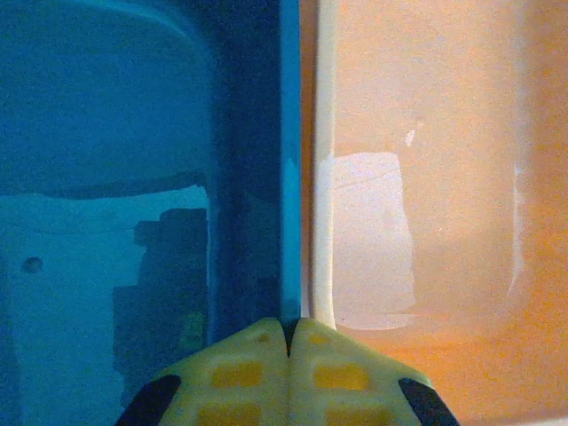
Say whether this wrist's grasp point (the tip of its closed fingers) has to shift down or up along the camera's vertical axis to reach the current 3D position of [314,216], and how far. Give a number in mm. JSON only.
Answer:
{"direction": "up", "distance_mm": 33}

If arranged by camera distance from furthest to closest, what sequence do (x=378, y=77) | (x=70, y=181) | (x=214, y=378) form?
1. (x=378, y=77)
2. (x=70, y=181)
3. (x=214, y=378)

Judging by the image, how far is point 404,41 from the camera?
0.570ft

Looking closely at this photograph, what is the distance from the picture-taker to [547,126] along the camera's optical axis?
17.8 centimetres

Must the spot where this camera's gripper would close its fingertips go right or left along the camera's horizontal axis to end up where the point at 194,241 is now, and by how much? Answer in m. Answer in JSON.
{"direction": "left", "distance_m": 0.038}

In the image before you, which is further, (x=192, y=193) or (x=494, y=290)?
(x=494, y=290)

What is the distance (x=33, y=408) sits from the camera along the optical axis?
127mm

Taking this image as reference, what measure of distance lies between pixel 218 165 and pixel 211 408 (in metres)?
0.100

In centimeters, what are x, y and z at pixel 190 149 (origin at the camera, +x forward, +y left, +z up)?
(14.0, 3.8, 2.6)

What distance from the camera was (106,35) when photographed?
0.134 metres

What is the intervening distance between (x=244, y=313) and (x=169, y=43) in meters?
0.111

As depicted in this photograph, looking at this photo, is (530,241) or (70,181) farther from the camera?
(530,241)

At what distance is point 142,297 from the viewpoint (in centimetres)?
13.7

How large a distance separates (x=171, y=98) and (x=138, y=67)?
0.017 metres

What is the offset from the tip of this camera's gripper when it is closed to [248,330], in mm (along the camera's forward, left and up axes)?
(-11, 10, 6)

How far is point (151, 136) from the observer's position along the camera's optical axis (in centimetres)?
13.7

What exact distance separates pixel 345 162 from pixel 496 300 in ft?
0.371

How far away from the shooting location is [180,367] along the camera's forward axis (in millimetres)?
66

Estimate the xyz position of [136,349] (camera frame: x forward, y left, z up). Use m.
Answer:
(0.136, 0.059, -0.054)

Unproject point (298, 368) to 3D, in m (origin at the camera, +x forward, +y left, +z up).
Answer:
(0.065, -0.003, -0.030)

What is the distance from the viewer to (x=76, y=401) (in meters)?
0.131

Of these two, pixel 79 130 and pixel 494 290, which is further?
pixel 494 290

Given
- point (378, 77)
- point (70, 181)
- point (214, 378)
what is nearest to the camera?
point (214, 378)

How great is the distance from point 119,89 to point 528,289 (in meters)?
0.225

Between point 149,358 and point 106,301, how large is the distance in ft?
0.093

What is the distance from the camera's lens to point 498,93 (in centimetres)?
18.9

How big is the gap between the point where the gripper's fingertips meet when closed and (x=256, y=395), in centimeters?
3.6
